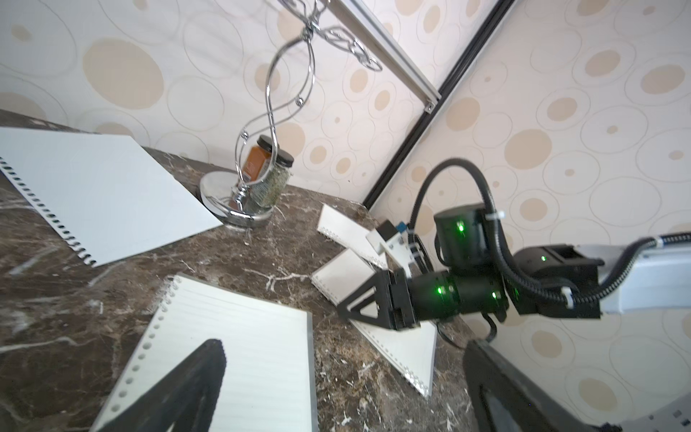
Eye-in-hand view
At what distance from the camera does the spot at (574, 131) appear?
57.8cm.
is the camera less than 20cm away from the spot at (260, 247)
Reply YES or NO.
NO.
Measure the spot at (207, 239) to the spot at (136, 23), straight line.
35.3cm.
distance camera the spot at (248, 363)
26.9cm.
